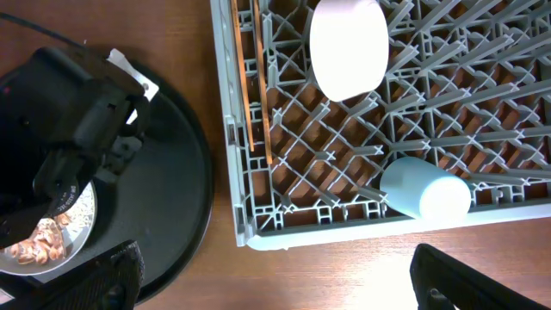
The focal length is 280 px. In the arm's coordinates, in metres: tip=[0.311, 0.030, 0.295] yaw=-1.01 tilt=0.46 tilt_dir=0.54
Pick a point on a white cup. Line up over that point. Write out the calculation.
White cup: at (349, 43)
Where the gripper would land: (272, 186)
Offset right in the image ~ 0.083 m
Offset up in the image ~ 0.160 m
Image right, in the arm's axes = (cos(yaw), sin(yaw)) = (cos(-1.01), sin(-1.01)) = (0.532, -0.847)
Image up, in the arm's axes = (-sin(yaw), cos(yaw)) = (0.847, 0.532)
Move = offset right * image right + offset up * image up = 0.083 * (0.532, -0.847) + 0.160 * (0.847, 0.532) = (0.180, 0.015) m
New position = tip + move = (0.311, 0.030) + (0.180, 0.015) = (0.491, 0.045) m
Length of the move = sqrt(0.180**2 + 0.015**2) = 0.181 m
Already lined up (within 0.02 m)? 0.181 >= 0.02, so no
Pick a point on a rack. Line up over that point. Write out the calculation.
Rack: at (345, 228)
Where the gripper would land: (272, 186)
Offset right in the image ~ 0.099 m
Offset up in the image ~ -0.056 m
Image right, in the arm's axes = (cos(yaw), sin(yaw)) = (cos(-1.01), sin(-1.01)) = (0.532, -0.847)
Image up, in the arm's axes = (-sin(yaw), cos(yaw)) = (0.847, 0.532)
Move = offset right * image right + offset up * image up = 0.099 * (0.532, -0.847) + (-0.056) * (0.847, 0.532) = (0.005, -0.114) m
New position = tip + move = (0.311, 0.030) + (0.005, -0.114) = (0.316, -0.084) m
Length of the move = sqrt(0.005**2 + (-0.114)**2) = 0.114 m
Already lined up (within 0.02 m)? 0.114 >= 0.02, so no
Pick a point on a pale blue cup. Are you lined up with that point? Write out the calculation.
Pale blue cup: at (427, 194)
Where the gripper would land: (272, 186)
Offset right in the image ~ 0.166 m
Offset up in the image ~ -0.001 m
Image right, in the arm's axes = (cos(yaw), sin(yaw)) = (cos(-1.01), sin(-1.01)) = (0.532, -0.847)
Image up, in the arm's axes = (-sin(yaw), cos(yaw)) = (0.847, 0.532)
Move = offset right * image right + offset up * image up = 0.166 * (0.532, -0.847) + (-0.001) * (0.847, 0.532) = (0.087, -0.141) m
New position = tip + move = (0.311, 0.030) + (0.087, -0.141) = (0.398, -0.111) m
Length of the move = sqrt(0.087**2 + (-0.141)**2) = 0.166 m
Lined up (within 0.02 m)? 0.166 >= 0.02, so no
